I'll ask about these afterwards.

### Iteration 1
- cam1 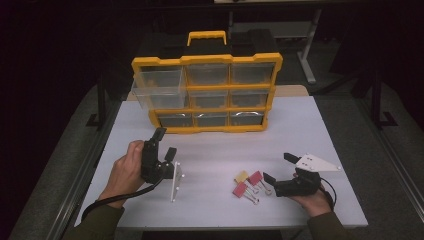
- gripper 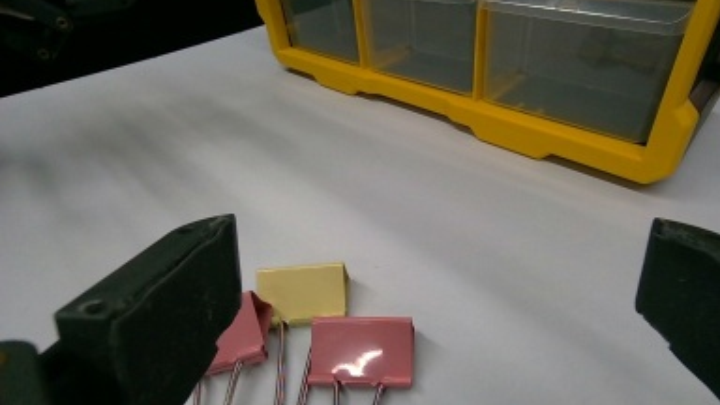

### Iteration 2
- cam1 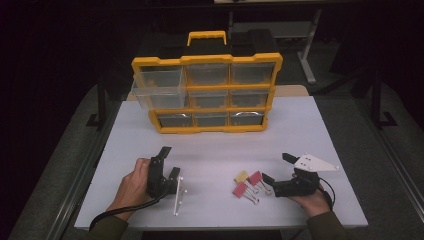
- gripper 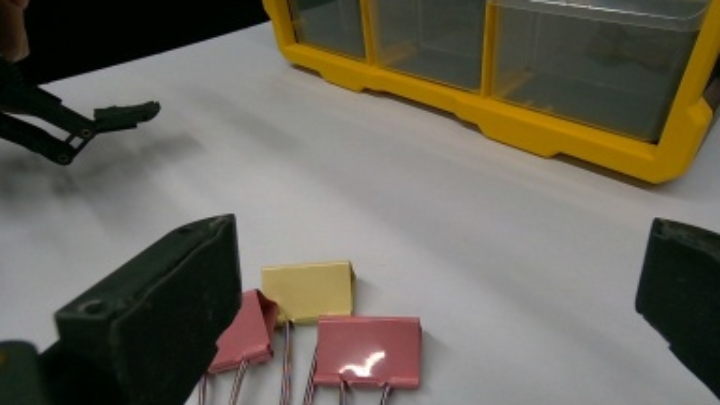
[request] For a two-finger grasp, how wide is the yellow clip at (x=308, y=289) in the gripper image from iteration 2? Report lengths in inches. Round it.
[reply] 1 inch
